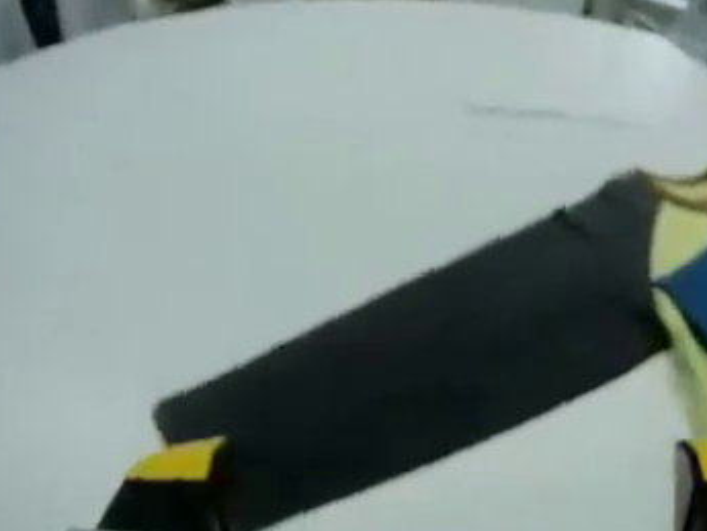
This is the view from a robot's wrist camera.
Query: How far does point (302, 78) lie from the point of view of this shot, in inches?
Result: 20.5
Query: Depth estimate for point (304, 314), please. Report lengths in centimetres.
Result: 26.6
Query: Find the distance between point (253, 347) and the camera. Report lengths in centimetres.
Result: 25.1
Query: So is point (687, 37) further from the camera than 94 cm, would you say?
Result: yes
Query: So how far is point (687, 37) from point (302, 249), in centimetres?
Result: 237.3
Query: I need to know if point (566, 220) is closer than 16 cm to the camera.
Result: no
